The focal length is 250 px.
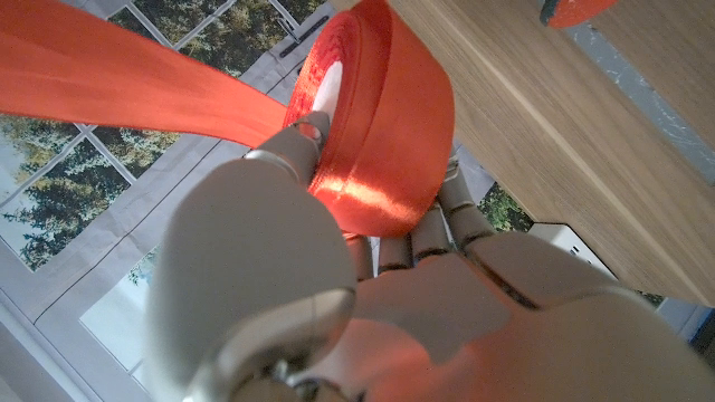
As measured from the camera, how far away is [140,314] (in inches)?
16.38

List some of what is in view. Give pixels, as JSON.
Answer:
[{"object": "ribbon roll", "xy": [380, 123]}]

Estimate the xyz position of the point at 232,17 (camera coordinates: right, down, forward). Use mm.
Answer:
(-226, -332, 471)

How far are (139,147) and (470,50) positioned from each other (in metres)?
0.555

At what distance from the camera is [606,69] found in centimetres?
24.6

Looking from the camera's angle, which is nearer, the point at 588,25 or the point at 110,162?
the point at 588,25

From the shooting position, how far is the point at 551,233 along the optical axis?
458 millimetres

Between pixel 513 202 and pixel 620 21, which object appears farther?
pixel 513 202

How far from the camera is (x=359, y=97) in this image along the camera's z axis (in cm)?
9.6

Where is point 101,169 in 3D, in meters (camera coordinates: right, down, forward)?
(-0.435, -0.062, 0.431)

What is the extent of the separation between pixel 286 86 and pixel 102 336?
0.498 m

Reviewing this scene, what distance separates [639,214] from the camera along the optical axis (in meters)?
0.329

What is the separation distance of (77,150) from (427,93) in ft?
1.982

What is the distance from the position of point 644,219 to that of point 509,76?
0.819ft

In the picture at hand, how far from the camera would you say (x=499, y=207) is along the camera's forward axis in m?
0.517

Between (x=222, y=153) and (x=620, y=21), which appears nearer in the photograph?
(x=620, y=21)

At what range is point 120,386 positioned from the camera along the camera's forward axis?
15.88 inches

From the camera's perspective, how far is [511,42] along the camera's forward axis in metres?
0.293
